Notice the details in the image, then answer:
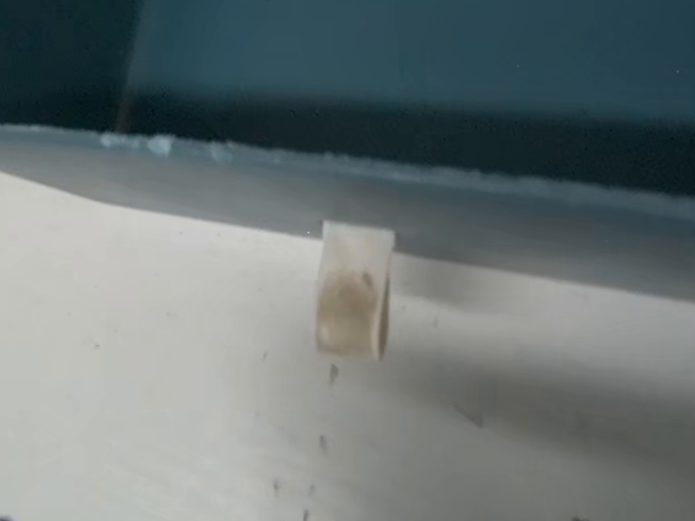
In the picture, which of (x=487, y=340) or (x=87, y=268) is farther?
(x=87, y=268)

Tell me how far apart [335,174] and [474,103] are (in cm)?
7.3

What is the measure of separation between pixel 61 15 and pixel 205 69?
0.039 metres

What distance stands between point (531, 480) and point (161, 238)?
10.2cm

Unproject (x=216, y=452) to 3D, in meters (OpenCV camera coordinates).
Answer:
(-0.032, 0.042, 0.167)

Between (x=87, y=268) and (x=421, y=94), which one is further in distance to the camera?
(x=87, y=268)

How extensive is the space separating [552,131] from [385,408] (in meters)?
0.066

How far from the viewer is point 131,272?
0.595ft

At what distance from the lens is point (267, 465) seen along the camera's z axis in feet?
0.536

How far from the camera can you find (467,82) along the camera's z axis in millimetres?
155

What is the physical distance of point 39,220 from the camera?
7.65 inches

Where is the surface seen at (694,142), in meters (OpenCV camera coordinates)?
(0.067, -0.023, 0.142)

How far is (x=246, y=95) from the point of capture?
0.173m

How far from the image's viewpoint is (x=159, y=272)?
7.03 inches

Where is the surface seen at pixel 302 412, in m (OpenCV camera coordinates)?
(-0.011, 0.032, 0.162)

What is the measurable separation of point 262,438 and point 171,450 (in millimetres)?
25

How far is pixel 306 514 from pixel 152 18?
0.416ft

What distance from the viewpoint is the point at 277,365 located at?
0.543 ft

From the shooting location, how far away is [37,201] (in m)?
0.196

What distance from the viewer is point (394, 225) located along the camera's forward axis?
0.403ft
